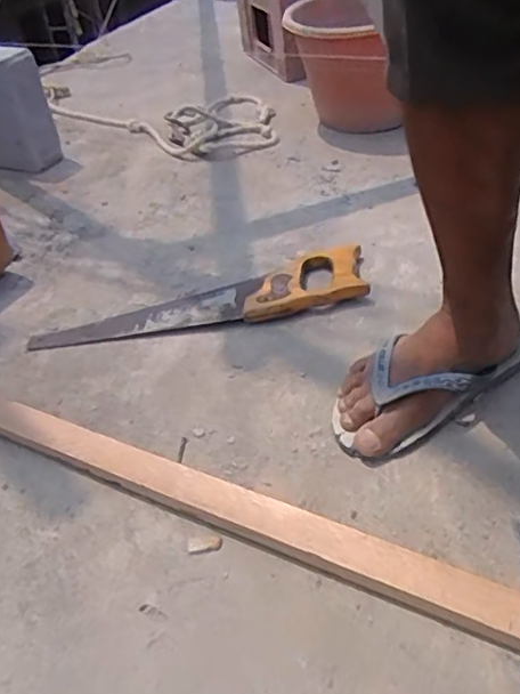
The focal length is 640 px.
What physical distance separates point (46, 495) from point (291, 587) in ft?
0.818

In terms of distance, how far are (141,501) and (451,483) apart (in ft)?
0.905

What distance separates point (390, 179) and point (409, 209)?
0.102m

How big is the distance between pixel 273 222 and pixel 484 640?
24.42 inches

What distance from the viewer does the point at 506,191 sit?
521 millimetres

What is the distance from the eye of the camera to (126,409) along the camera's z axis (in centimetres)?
68.8

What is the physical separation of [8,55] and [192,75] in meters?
0.521

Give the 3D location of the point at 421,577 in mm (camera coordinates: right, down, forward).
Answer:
(120, 169, 487)

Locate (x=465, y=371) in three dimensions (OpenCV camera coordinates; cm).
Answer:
(19.0, 2.2, 59.2)

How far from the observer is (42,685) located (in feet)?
1.601

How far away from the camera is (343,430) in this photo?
2.001 ft

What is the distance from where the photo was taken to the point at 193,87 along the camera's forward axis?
4.720ft

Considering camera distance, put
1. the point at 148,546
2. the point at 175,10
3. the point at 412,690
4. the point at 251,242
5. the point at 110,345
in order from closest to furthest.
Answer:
the point at 412,690 < the point at 148,546 < the point at 110,345 < the point at 251,242 < the point at 175,10

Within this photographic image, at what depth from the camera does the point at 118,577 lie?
542 mm

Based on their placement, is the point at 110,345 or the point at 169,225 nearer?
the point at 110,345

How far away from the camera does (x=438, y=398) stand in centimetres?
61.0

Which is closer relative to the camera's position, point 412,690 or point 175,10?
point 412,690

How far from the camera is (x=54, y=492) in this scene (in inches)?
24.24

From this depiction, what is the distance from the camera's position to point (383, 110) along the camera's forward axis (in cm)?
112.6

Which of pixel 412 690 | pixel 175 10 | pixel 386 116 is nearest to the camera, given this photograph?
pixel 412 690

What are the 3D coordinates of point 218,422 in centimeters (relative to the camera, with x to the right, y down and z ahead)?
(-4.1, 7.5, 65.3)

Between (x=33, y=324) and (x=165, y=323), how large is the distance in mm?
172

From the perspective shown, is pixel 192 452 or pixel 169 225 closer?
pixel 192 452
